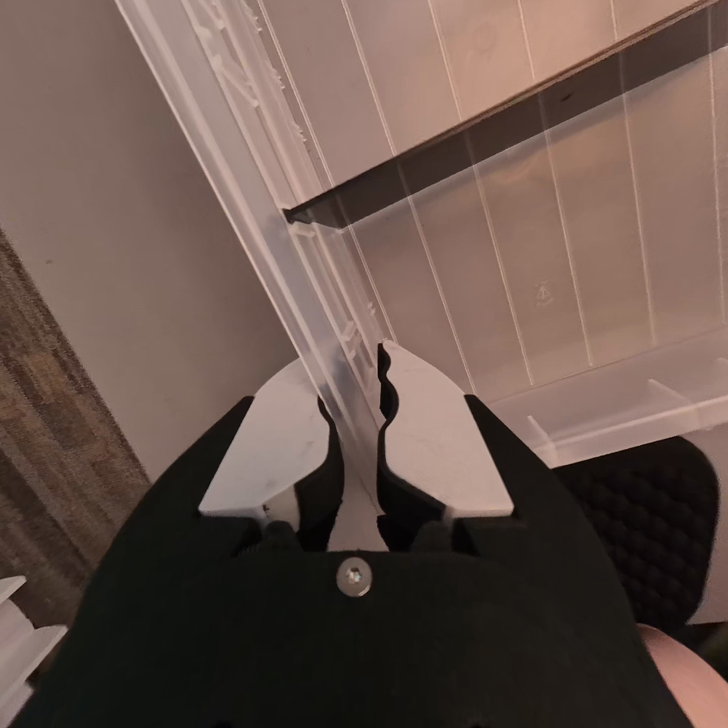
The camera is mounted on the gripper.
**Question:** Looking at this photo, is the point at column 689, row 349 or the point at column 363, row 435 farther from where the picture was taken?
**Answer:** point at column 689, row 349

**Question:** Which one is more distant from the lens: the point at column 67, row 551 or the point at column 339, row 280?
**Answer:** point at column 67, row 551

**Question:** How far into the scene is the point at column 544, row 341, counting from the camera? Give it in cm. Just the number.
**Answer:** 17.8

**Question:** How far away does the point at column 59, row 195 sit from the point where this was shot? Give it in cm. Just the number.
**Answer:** 17.1

